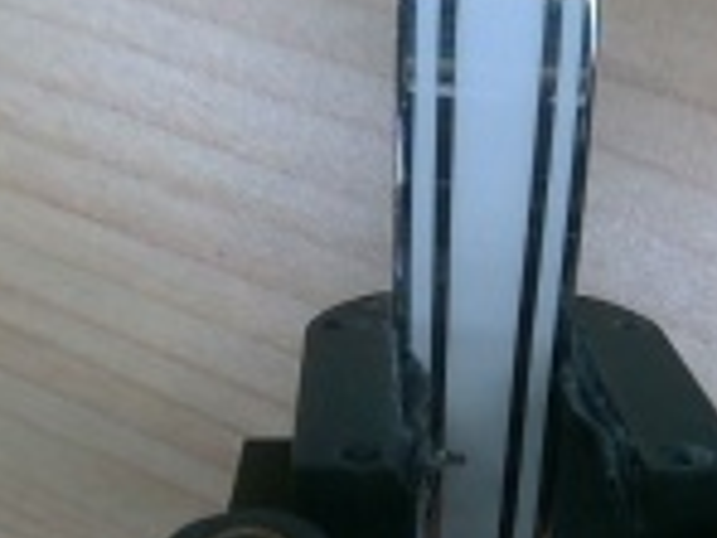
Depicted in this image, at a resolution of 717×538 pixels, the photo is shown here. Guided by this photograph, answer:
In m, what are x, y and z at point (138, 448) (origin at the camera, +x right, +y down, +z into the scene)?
(-0.025, 0.020, 0.119)

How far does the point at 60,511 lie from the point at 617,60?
0.081 m

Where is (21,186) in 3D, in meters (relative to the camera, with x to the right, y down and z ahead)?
(-0.039, -0.009, 0.125)

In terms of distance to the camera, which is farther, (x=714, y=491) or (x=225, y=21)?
(x=225, y=21)

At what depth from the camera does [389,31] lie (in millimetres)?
124

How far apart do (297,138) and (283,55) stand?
1.0 centimetres

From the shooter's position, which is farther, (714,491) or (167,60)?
(167,60)

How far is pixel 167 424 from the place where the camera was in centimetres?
11.9

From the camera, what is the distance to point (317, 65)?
12.4 cm

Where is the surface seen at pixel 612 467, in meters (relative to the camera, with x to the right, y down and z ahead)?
(0.019, 0.015, 0.077)

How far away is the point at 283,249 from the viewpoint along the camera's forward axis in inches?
4.76

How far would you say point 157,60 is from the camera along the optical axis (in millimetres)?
126

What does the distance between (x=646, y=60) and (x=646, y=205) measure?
0.056 ft

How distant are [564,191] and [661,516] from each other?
26 millimetres

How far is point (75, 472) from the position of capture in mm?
119

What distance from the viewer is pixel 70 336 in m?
0.121

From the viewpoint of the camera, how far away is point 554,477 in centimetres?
9.0

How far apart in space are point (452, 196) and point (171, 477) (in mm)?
53

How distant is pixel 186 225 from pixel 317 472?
0.055 meters

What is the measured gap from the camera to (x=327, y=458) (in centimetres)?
7.5
